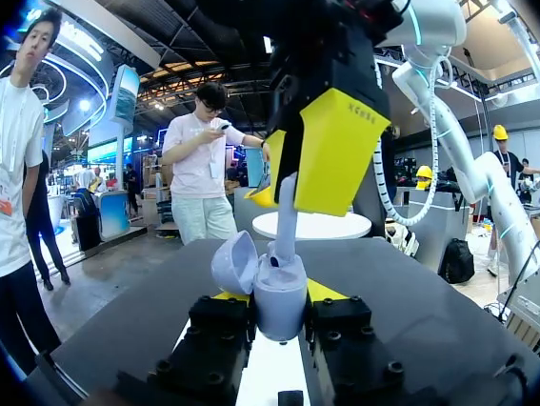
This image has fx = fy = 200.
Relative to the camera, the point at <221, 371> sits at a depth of 5 cm.
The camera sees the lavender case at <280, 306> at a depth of 8 cm.
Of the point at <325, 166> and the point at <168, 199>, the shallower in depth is the point at <325, 166>.
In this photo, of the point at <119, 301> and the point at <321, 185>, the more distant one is the point at <119, 301>.
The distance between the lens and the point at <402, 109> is 376 cm.
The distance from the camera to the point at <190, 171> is 101 cm.
